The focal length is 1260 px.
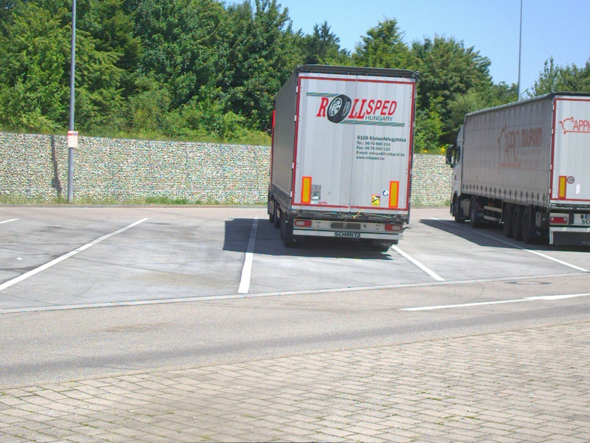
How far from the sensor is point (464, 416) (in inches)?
321

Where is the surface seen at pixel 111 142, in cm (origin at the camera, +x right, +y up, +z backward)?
(-727, 310, -5002)

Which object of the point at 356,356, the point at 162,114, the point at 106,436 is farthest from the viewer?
the point at 162,114

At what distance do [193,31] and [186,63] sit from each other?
1561 mm

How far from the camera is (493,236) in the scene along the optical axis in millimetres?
36818

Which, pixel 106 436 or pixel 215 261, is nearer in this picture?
pixel 106 436

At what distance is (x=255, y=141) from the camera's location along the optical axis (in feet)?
188

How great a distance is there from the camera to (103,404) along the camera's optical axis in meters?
8.08

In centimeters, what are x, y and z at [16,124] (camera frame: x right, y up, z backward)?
(-1097, 378, -4963)

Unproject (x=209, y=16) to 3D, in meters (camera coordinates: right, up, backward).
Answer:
(-4.00, 9.52, -58.90)

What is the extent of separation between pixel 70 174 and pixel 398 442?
42.2 metres

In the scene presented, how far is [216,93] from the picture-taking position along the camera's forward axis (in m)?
57.4

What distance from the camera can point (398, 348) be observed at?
11.1 metres

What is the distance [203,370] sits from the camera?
375 inches

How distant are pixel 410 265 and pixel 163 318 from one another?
11111 mm

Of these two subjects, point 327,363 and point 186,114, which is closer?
point 327,363

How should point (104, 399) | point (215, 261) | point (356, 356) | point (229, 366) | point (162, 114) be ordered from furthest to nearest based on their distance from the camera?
point (162, 114)
point (215, 261)
point (356, 356)
point (229, 366)
point (104, 399)

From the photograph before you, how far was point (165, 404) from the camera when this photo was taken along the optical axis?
815cm

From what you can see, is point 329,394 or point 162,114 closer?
point 329,394

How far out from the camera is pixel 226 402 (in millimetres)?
8259

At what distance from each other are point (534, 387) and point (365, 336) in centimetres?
390

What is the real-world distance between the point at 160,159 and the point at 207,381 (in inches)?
1697

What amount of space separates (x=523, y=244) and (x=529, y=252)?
119 inches
